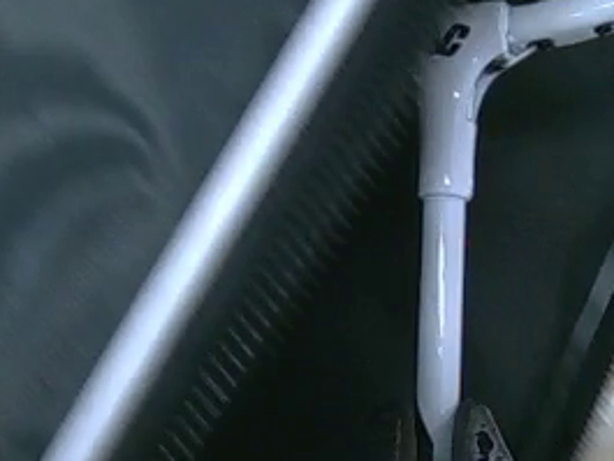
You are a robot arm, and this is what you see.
1. Is the separation between pixel (x=19, y=422) and the camera under 6 centimetres? Reply YES or NO.
NO
2. Using depth, how far is pixel (x=513, y=313) from pixel (x=181, y=68), in centimetres?
about 10.1 centimetres
3. pixel (x=513, y=362) further than 29 centimetres from cam
Reply YES or NO.
NO
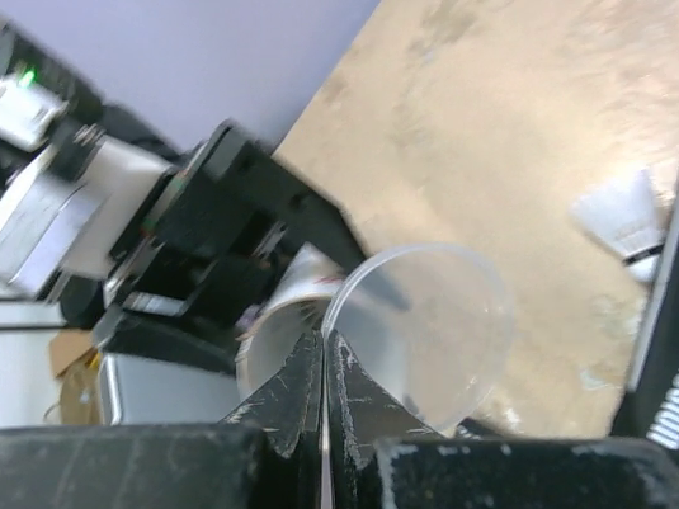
4. Is the separation between pixel (x=481, y=350) and the camera under 40 centimetres? Reply YES or NO.
YES
5. Using depth, how far is pixel (x=133, y=331) from pixel (x=173, y=150), in centimetres?
about 10.4 centimetres
6. pixel (x=609, y=366) further than 30 centimetres from cam
Reply YES or NO.
YES
